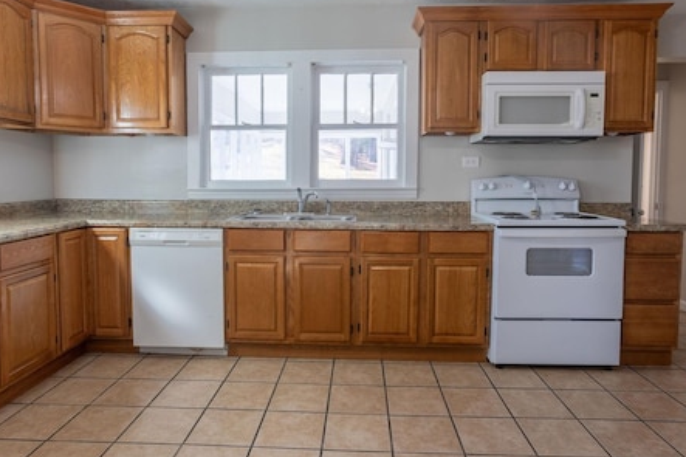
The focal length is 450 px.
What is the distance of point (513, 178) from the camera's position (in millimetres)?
3166

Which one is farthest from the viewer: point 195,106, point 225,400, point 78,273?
point 195,106

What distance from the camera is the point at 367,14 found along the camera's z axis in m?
3.18

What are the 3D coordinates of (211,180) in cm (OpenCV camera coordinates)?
(-101, -37, 340)

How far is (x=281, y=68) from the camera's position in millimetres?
3277

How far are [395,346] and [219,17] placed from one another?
264cm

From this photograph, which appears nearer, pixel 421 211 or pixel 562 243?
pixel 562 243

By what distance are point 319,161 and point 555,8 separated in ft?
6.12

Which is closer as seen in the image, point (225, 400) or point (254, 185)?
point (225, 400)

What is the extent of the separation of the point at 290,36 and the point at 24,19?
5.38 ft

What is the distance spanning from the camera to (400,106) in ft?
10.7

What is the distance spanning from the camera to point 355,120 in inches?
131

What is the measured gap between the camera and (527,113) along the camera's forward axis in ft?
9.32

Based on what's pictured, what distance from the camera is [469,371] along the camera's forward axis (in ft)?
8.99

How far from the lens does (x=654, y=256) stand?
273 centimetres

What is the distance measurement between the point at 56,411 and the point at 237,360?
99 centimetres

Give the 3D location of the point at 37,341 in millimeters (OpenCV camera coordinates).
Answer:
(-1647, 605, 2430)

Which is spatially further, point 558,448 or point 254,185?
point 254,185

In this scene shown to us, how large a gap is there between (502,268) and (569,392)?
74 centimetres

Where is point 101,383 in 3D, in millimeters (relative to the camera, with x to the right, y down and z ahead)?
(-1356, 863, 2537)

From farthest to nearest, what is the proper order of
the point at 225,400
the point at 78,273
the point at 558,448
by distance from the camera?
the point at 78,273 > the point at 225,400 > the point at 558,448

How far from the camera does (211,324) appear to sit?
287 centimetres

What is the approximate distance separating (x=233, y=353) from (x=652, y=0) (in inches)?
145
